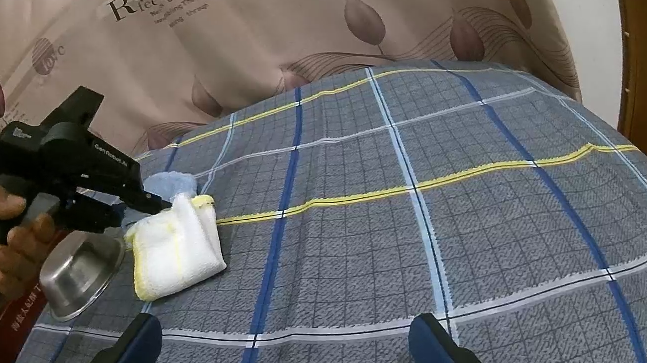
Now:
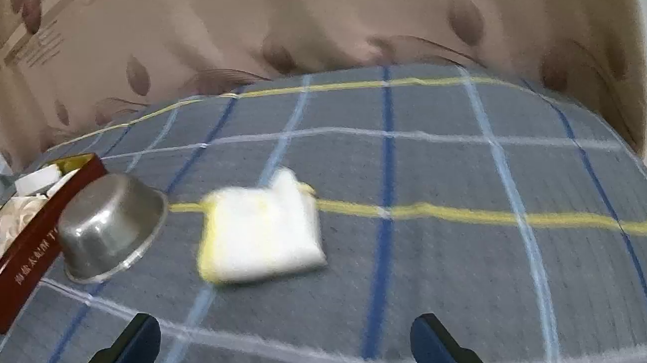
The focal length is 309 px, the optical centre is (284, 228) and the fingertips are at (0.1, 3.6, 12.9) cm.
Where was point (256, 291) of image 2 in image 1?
[179, 297]
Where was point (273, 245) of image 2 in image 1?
[182, 259]
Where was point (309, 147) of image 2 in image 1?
[228, 176]
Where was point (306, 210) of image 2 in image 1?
[202, 222]
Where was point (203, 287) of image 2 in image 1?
[143, 302]
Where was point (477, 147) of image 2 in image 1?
[374, 136]
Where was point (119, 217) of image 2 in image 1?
[85, 262]
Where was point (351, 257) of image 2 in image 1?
[250, 255]
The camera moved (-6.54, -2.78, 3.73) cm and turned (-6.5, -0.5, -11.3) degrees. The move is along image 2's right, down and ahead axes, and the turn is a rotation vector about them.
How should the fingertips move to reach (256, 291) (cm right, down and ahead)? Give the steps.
In image 1: (179, 297)
Lens distortion: too large to triangulate
Depth ≈ 18.0 cm
Right of the camera = (x - centre x) × depth / focal length = (256 - 284) × 18.0 / 309 = -1.6 cm
Down from the camera = (y - centre y) × depth / focal length = (291 - 228) × 18.0 / 309 = 3.7 cm
Offset = (right, down, depth) - fingertips = (-1.6, 3.7, 18.0) - (0.1, 3.6, 12.9) = (-1.7, 0.1, 5.1) cm
Between the fingers? no
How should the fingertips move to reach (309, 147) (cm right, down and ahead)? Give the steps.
In image 1: (228, 176)
Lens distortion: small
Without the rotation = (228, 176) rotated by (6.5, 0.5, 11.3) degrees = (244, 129)
Parallax in x = 244 - 309 = -65 px
Pixels from centre = 244 - 284 = -40 px
Depth = (focal length × move right - pixels from centre × move ahead) / parallax = (309 × (-6.54) - (-40) × 3.73) / (-65) = (-2020.86 - (-149.2)) / (-65) = -1871.66 / (-65) = 28.8 cm
Right of the camera ≈ 2.3 cm
Down from the camera ≈ -7.8 cm
Offset = (right, down, depth) - fingertips = (2.3, -7.8, 28.8) - (0.1, 3.6, 12.9) = (2.2, -11.4, 15.9) cm
Between the fingers? no
